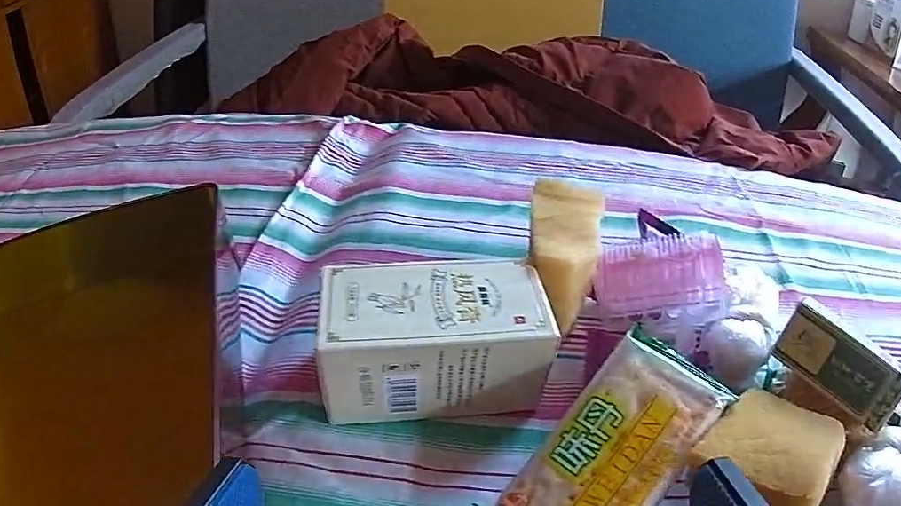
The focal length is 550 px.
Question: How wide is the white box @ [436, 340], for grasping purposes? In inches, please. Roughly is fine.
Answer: 3 in.

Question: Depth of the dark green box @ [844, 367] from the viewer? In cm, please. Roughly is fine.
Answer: 21 cm.

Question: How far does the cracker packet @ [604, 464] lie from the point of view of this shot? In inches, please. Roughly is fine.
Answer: 8 in.

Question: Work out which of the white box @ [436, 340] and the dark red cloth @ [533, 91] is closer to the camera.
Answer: The white box.

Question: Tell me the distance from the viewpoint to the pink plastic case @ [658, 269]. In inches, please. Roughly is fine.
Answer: 10 in.

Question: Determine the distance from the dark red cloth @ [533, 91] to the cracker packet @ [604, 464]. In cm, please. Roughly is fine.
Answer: 44 cm.

